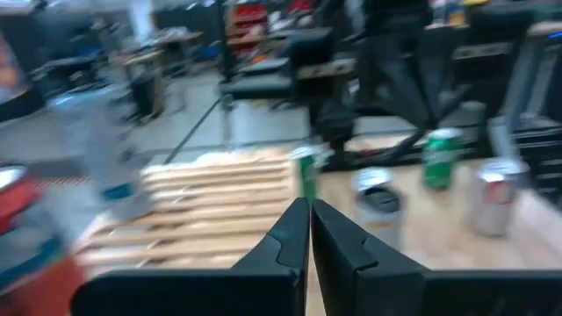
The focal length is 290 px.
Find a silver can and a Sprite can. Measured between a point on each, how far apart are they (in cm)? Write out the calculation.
Silver can: at (496, 176), depth ≈ 43.7 cm
Sprite can: at (442, 148), depth ≈ 56.4 cm
Offset in the image plane ≈ 5.1 cm
Depth offset = 56.4 − 43.7 = 12.7 cm
Total distance = √(offset in the image plane² + depth offset²) = √(5.1² + 12.7²) = 13.7 cm
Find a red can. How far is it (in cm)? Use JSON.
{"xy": [41, 276], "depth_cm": 19.4}
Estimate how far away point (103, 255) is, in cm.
29.1
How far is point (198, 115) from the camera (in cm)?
395.2
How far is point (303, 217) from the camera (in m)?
0.086
